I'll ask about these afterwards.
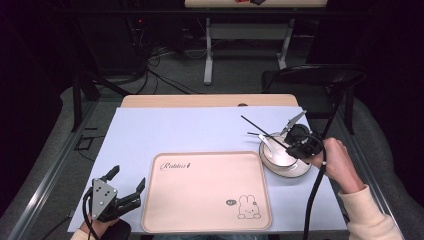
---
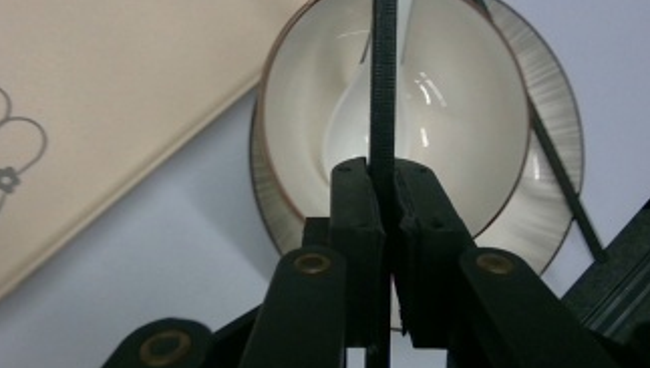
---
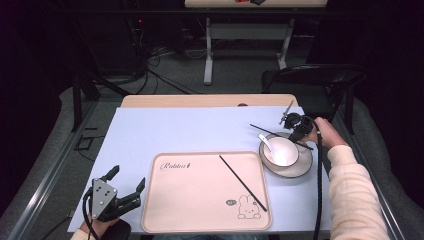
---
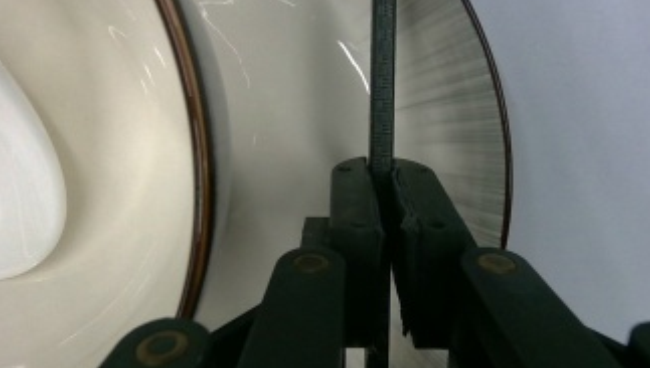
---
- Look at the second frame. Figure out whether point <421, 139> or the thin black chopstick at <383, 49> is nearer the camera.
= thin black chopstick at <383, 49>
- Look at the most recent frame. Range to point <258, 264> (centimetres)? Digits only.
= 12.5
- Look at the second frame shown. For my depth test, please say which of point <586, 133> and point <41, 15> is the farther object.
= point <586, 133>
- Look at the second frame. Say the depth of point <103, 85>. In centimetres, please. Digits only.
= 21.6
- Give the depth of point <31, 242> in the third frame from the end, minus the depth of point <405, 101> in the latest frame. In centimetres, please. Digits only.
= 10.5
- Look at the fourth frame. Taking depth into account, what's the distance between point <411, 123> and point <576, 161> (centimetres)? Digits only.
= 6.6
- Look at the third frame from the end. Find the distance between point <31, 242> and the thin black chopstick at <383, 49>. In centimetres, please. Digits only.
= 20.2
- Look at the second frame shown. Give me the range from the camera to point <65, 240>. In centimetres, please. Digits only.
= 20.7
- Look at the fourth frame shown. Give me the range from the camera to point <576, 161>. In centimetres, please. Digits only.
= 12.9
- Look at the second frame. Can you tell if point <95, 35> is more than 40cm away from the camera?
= No
